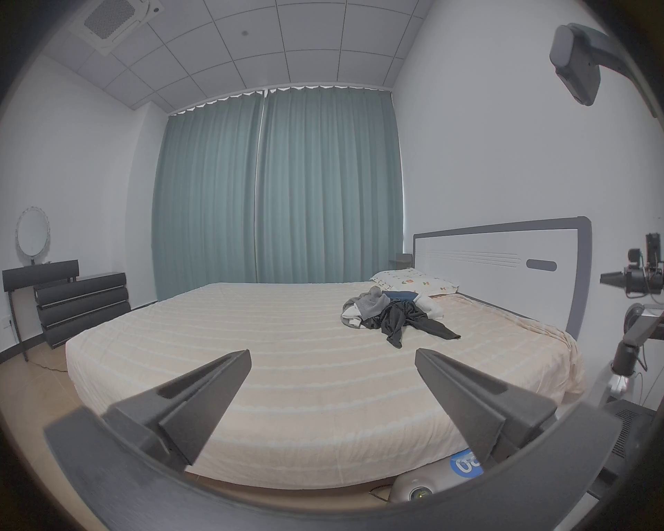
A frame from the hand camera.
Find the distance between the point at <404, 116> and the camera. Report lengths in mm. 1605
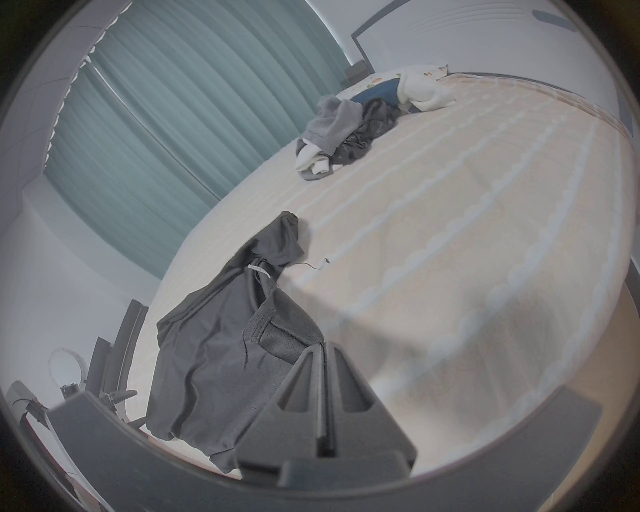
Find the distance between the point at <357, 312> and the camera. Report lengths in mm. 157
